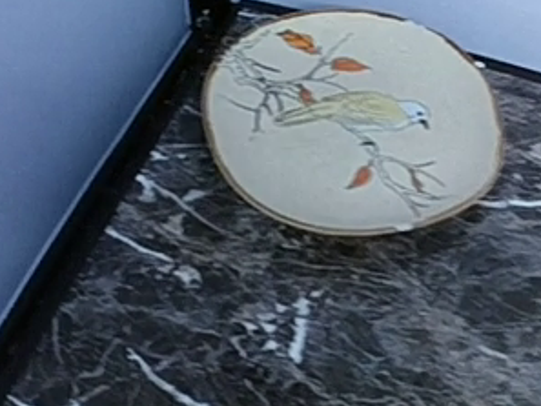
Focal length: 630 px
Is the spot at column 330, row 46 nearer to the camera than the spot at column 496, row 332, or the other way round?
the spot at column 496, row 332
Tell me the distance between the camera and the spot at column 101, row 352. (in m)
Its depth is about 0.332m.
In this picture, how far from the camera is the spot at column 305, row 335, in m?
0.341m, roughly.
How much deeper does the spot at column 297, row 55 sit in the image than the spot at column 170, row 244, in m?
That's about 0.070m.
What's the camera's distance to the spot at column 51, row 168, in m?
It's 0.383m away.
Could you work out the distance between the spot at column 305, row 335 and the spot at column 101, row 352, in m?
About 0.112m, straight-line.
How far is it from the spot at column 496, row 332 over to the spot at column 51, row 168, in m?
Approximately 0.289m.
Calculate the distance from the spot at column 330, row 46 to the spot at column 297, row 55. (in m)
0.026m or so.
